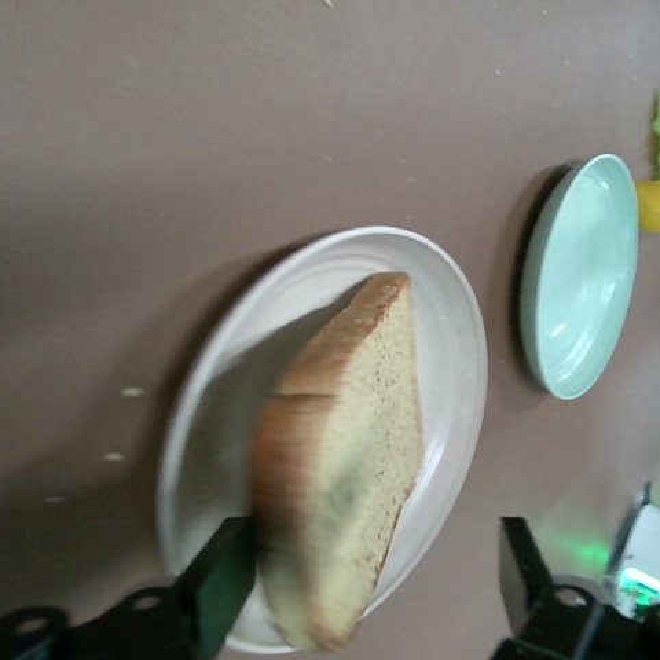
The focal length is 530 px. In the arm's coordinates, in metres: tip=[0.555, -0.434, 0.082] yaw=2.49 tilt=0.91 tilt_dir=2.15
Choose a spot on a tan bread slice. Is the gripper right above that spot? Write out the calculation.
Tan bread slice: at (337, 481)
Spot straight below the gripper: (326, 507)
Gap right in the image ≈ 0.008 m
Gap up in the image ≈ 0.004 m
Image right, in the arm's axes = (cos(yaw), sin(yaw)) = (cos(2.49), sin(2.49)) = (-0.795, 0.606)
Image up, in the arm's axes = (-sin(yaw), cos(yaw)) = (-0.606, -0.795)
Move = gap right * image right + gap up * image up = 0.008 * (-0.795, 0.606) + 0.004 * (-0.606, -0.795) = (-0.009, 0.002) m
New position = tip + move = (0.555, -0.434) + (-0.009, 0.002) = (0.546, -0.432) m
Distance to move = sqrt((-0.009)^2 + 0.002^2) = 0.009 m
Lined up (within 0.02 m)? 0.009 < 0.02, so yes
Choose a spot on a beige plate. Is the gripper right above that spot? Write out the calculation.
Beige plate: at (451, 323)
Spot straight below the gripper: (326, 507)
Gap right in the image ≈ 0.146 m
Gap up in the image ≈ 0.015 m
Image right, in the arm's axes = (cos(yaw), sin(yaw)) = (cos(2.49), sin(2.49)) = (-0.795, 0.606)
Image up, in the arm's axes = (-sin(yaw), cos(yaw)) = (-0.606, -0.795)
Move = gap right * image right + gap up * image up = 0.146 * (-0.795, 0.606) + 0.015 * (-0.606, -0.795) = (-0.125, 0.077) m
New position = tip + move = (0.555, -0.434) + (-0.125, 0.077) = (0.430, -0.357) m
Distance to move = sqrt((-0.125)^2 + 0.077^2) = 0.147 m
Lined up (within 0.02 m)? 0.147 >= 0.02, so no
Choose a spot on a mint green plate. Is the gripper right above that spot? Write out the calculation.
Mint green plate: at (583, 277)
Spot straight below the gripper: (326, 507)
Gap right in the image ≈ 0.359 m
Gap up in the image ≈ -0.002 m
Image right, in the arm's axes = (cos(yaw), sin(yaw)) = (cos(2.49), sin(2.49)) = (-0.795, 0.606)
Image up, in the arm's axes = (-sin(yaw), cos(yaw)) = (-0.606, -0.795)
Move = gap right * image right + gap up * image up = 0.359 * (-0.795, 0.606) + (-0.002) * (-0.606, -0.795) = (-0.284, 0.219) m
New position = tip + move = (0.555, -0.434) + (-0.284, 0.219) = (0.271, -0.215) m
Distance to move = sqrt((-0.284)^2 + 0.219^2) = 0.359 m
Lined up (within 0.02 m)? 0.359 >= 0.02, so no
